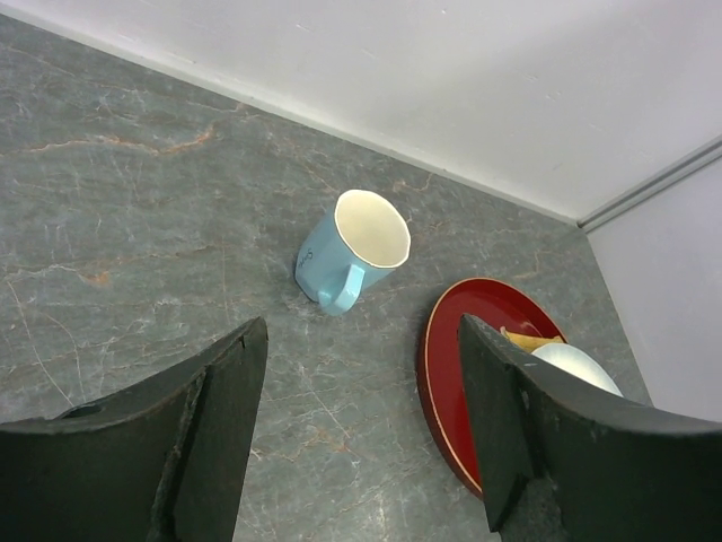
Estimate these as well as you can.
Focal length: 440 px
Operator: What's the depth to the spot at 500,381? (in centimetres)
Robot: 10.2
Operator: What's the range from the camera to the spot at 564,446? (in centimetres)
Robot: 7.0
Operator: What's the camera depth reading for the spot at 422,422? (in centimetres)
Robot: 47.4
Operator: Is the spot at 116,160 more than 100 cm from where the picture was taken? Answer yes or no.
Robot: no
